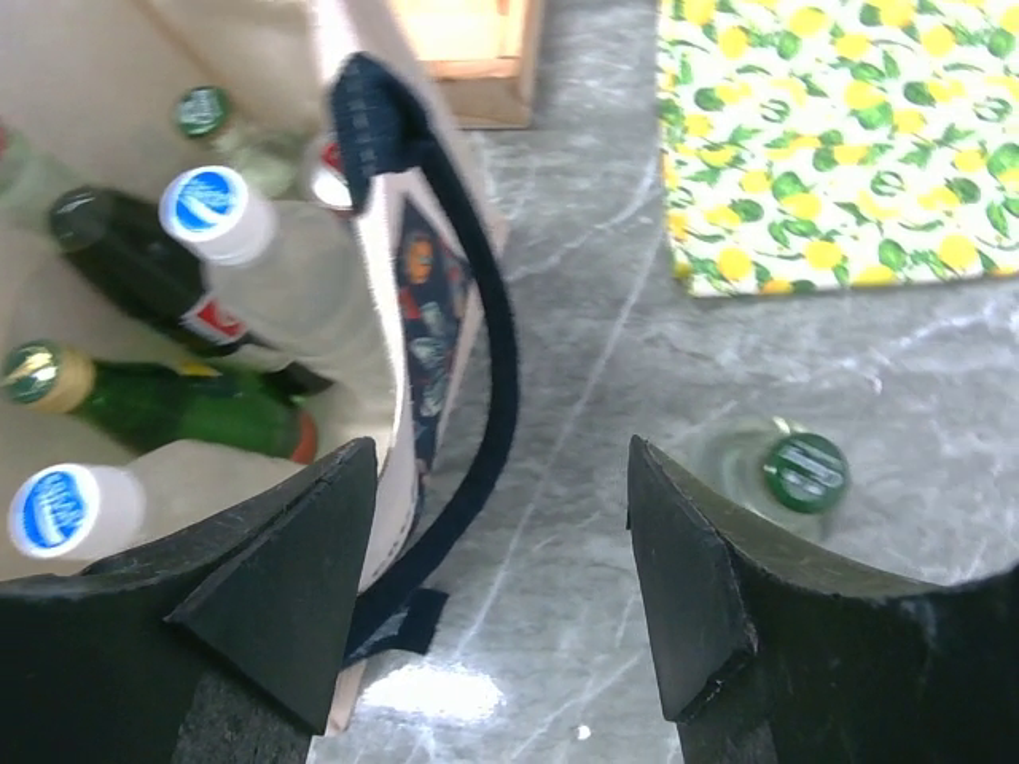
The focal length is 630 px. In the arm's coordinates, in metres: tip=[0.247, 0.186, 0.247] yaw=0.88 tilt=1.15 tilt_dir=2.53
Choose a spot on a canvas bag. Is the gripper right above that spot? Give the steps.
Canvas bag: at (93, 83)
Where the gripper would land: (582, 512)
Offset right in the picture ≈ -0.193 m
Offset up in the picture ≈ 0.171 m
Picture right, in the arm's axes = (cos(yaw), sin(yaw)) = (cos(0.88), sin(0.88)) = (0.637, 0.771)
Picture up, in the arm's axes = (-sin(yaw), cos(yaw)) = (-0.771, 0.637)
Move = offset right · picture right + offset up · picture up = -0.193 · (0.637, 0.771) + 0.171 · (-0.771, 0.637) = (-0.255, -0.040) m
Goal = tip + move = (0.247, 0.186) + (-0.255, -0.040) = (-0.008, 0.146) m
Distance to move = √((-0.255)² + (-0.040)²) = 0.258 m
Lined up (within 0.02 m)? 0.258 ≥ 0.02, so no
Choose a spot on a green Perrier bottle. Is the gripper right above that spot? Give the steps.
Green Perrier bottle: at (150, 406)
Where the gripper would land: (582, 512)
Offset right in the picture ≈ -0.181 m
Offset up in the picture ≈ 0.038 m
Picture right, in the arm's axes = (cos(yaw), sin(yaw)) = (cos(0.88), sin(0.88)) = (0.637, 0.771)
Picture up, in the arm's axes = (-sin(yaw), cos(yaw)) = (-0.771, 0.637)
Move = offset right · picture right + offset up · picture up = -0.181 · (0.637, 0.771) + 0.038 · (-0.771, 0.637) = (-0.145, -0.115) m
Goal = tip + move = (0.247, 0.186) + (-0.145, -0.115) = (0.102, 0.071) m
Distance to move = √((-0.145)² + (-0.115)²) = 0.185 m
Lined up (within 0.02 m)? 0.185 ≥ 0.02, so no
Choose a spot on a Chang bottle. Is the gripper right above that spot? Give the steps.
Chang bottle: at (266, 158)
Where the gripper would land: (582, 512)
Offset right in the picture ≈ -0.141 m
Offset up in the picture ≈ 0.163 m
Picture right, in the arm's axes = (cos(yaw), sin(yaw)) = (cos(0.88), sin(0.88)) = (0.637, 0.771)
Picture up, in the arm's axes = (-sin(yaw), cos(yaw)) = (-0.771, 0.637)
Move = offset right · picture right + offset up · picture up = -0.141 · (0.637, 0.771) + 0.163 · (-0.771, 0.637) = (-0.215, -0.005) m
Goal = tip + move = (0.247, 0.186) + (-0.215, -0.005) = (0.032, 0.181) m
Distance to move = √((-0.215)² + (-0.005)²) = 0.215 m
Lined up (within 0.02 m)? 0.215 ≥ 0.02, so no
